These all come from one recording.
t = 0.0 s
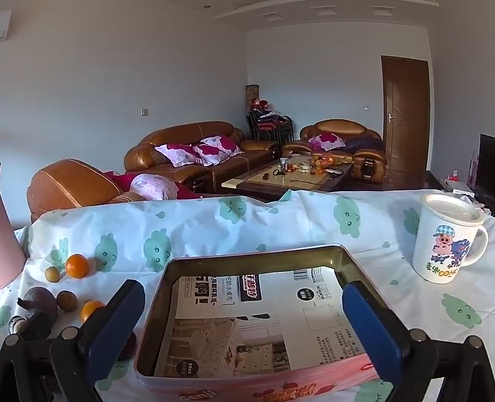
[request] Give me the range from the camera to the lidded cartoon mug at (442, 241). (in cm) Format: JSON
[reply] {"result_cm": 21.2}
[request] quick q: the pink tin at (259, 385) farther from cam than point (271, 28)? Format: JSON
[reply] {"result": false}
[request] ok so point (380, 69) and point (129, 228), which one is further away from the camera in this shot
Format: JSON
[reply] {"result": "point (380, 69)"}
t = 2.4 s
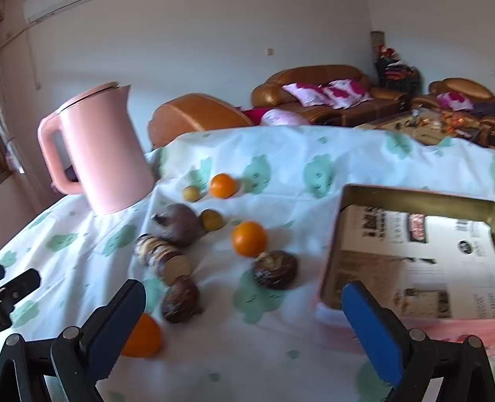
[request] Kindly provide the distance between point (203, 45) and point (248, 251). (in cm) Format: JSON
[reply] {"result_cm": 259.9}
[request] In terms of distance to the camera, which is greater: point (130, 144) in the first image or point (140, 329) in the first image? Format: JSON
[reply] {"result": "point (130, 144) in the first image"}
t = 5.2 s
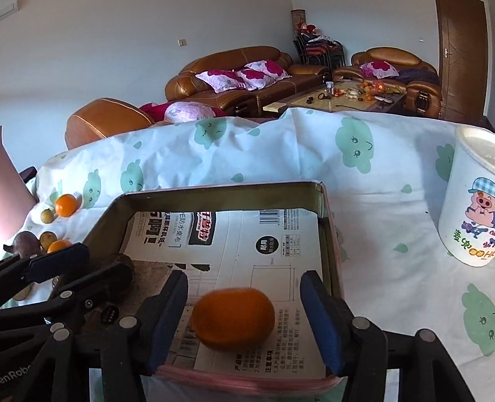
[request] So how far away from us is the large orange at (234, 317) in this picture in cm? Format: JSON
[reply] {"result_cm": 11.7}
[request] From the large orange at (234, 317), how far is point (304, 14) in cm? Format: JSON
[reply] {"result_cm": 492.7}
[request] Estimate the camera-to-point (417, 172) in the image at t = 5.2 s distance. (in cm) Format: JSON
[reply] {"result_cm": 21.3}
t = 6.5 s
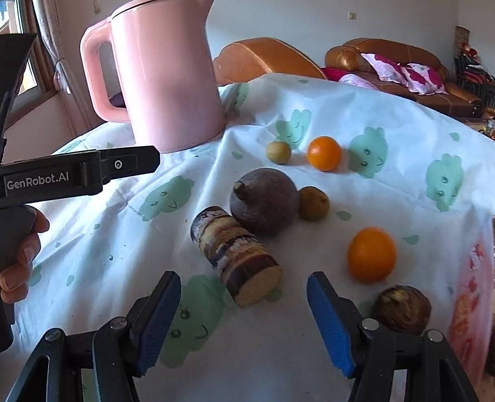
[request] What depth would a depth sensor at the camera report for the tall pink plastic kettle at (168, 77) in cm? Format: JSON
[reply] {"result_cm": 25.5}
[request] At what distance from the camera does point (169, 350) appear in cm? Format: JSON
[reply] {"result_cm": 11.8}
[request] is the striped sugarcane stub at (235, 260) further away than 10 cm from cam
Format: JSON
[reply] {"result": true}
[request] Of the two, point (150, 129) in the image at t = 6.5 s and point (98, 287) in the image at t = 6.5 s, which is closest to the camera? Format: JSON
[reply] {"result": "point (98, 287) in the image at t = 6.5 s"}
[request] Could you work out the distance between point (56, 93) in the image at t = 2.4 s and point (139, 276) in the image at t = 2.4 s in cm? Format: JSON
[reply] {"result_cm": 235.7}
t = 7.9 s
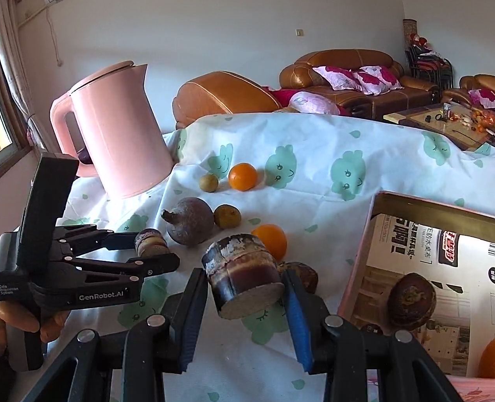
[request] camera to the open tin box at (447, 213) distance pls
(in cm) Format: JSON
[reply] {"result_cm": 16.1}
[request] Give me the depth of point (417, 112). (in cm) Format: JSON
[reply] {"result_cm": 139.4}
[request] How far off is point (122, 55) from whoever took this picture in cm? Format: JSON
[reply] {"result_cm": 170.0}
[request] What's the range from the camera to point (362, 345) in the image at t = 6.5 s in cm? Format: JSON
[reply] {"result_cm": 6.3}
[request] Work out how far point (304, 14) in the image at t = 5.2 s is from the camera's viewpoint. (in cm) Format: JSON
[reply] {"result_cm": 338.1}
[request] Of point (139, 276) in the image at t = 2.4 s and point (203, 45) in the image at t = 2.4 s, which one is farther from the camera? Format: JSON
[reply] {"result": "point (203, 45) in the image at t = 2.4 s"}
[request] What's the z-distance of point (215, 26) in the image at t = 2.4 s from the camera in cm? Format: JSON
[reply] {"result_cm": 210.5}
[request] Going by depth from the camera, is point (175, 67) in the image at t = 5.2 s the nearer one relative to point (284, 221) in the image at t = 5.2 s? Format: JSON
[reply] {"result": false}
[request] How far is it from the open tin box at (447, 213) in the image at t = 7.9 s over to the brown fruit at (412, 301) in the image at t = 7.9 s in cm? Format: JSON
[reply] {"result_cm": 9.9}
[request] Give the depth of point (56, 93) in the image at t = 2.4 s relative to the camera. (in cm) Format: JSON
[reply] {"result_cm": 152.6}
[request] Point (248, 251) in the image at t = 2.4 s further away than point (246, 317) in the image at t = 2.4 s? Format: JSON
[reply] {"result": true}
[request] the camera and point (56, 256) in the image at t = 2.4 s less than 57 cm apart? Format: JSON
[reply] {"result": true}
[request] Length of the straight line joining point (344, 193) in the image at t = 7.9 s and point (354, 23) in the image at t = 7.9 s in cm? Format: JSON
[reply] {"result_cm": 358.4}
